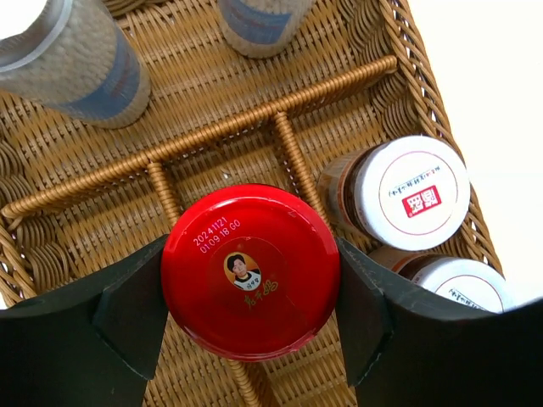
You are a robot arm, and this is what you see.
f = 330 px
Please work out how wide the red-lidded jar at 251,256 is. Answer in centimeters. 6.2
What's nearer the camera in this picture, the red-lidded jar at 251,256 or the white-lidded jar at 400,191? red-lidded jar
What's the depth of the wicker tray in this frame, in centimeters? 21.1
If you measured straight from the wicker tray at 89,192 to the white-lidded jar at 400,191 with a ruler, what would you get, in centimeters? 18.6
